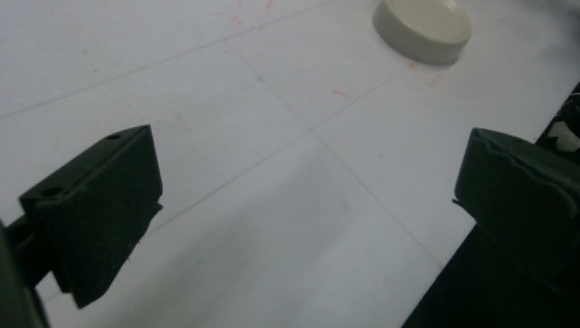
* **front-most of pixel 334,207, pixel 123,38:** Pixel 334,207.
* **Distance (pixel 123,38, pixel 296,114):** 12.2 centimetres.
* **the lid at 423,28/pixel 296,114 closer to camera:** Pixel 296,114.
* **3D dist pixel 423,310 to the lid at 423,28:** 20.8 centimetres.
